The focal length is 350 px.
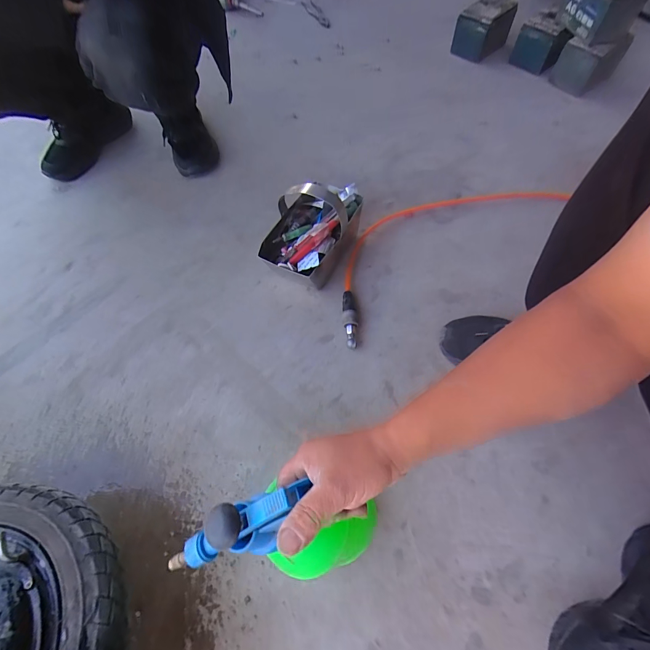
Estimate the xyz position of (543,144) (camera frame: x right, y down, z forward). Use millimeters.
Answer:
(559, -461, 896)

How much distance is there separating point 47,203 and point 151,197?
9.51 inches

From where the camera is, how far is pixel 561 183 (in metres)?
0.849

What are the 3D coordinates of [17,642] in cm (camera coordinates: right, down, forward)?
(-28.9, 29.8, 33.0)

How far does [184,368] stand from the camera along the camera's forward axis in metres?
0.617

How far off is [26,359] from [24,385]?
50 mm

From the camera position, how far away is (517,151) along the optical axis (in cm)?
88.4

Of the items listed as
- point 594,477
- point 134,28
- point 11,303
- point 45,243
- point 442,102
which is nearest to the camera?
point 134,28

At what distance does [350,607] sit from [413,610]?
3.34 inches

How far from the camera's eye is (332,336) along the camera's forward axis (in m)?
0.642

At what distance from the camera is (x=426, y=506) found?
0.518 meters

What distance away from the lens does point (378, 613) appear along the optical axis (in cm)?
46.5

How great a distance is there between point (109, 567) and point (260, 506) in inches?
8.84

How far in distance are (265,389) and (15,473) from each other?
1.357 ft

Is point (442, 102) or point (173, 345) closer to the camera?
point (173, 345)

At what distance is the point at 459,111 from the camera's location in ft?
2.974

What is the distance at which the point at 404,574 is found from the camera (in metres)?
0.484

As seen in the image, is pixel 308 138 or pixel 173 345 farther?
pixel 308 138

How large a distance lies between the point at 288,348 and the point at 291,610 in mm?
381

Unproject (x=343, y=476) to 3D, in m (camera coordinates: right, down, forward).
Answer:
(0.015, 0.122, 0.282)

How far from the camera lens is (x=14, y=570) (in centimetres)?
37.1

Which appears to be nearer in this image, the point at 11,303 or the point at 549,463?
the point at 549,463

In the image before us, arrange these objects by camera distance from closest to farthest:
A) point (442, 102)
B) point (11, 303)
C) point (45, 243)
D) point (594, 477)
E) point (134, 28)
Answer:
point (134, 28)
point (594, 477)
point (11, 303)
point (45, 243)
point (442, 102)
